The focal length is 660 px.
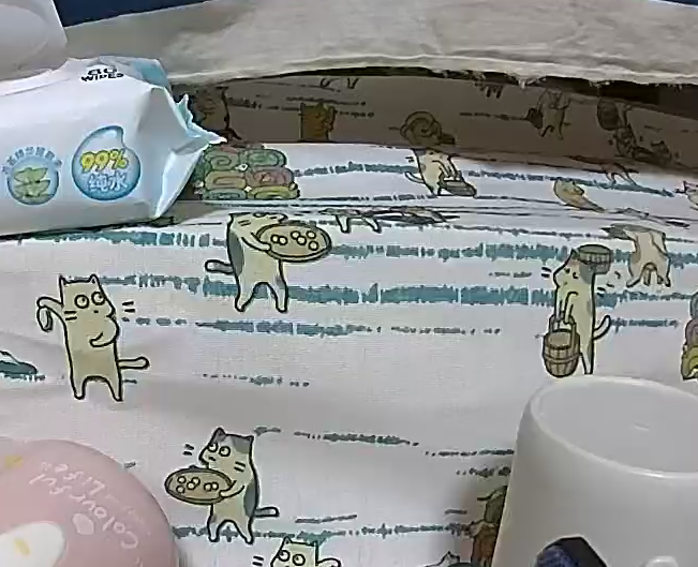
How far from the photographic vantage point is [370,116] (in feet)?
1.284

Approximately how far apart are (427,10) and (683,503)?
0.239m

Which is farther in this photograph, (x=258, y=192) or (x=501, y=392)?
(x=258, y=192)

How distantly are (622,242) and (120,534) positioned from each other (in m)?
0.229

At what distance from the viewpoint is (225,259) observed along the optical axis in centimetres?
23.6

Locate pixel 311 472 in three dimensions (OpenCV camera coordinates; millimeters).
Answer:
(-14, 77, 262)

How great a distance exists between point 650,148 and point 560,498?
35.7cm

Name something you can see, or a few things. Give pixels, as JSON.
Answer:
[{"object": "white mug", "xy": [609, 545]}]

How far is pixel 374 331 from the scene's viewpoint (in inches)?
9.90

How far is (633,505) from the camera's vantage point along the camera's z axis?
0.497 ft

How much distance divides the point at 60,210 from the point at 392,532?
0.624ft

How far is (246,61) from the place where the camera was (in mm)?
311

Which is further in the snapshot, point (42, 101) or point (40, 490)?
point (42, 101)

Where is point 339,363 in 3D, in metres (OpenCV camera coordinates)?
(-0.004, 0.030, 0.250)

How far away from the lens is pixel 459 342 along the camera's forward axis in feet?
0.848

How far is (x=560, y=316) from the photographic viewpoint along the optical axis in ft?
0.872

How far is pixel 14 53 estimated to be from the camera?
0.790 ft

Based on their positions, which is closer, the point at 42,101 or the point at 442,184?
the point at 42,101
